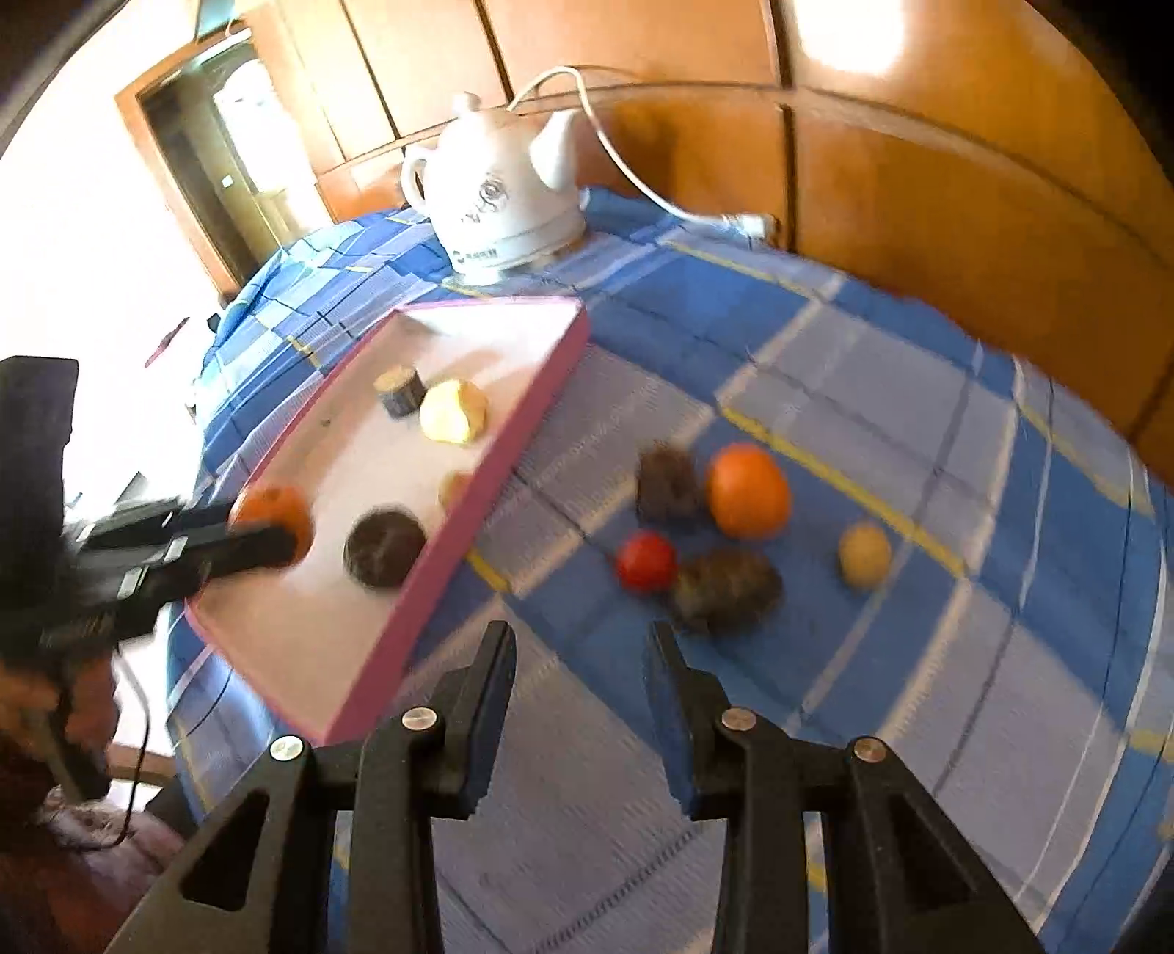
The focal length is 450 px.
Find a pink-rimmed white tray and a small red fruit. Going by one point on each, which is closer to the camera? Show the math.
Pink-rimmed white tray: at (323, 647), depth: about 21.2 cm
Small red fruit: at (646, 561), depth: about 18.8 cm
Compare the depths: 18.8 < 21.2
Closer to the camera: small red fruit
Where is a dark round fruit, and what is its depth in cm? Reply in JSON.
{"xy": [381, 551], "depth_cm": 20.8}
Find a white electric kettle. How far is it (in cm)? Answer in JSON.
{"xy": [499, 177], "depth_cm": 31.4}
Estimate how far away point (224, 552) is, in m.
0.123
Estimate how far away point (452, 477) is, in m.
0.228
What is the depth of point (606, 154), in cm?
41.0
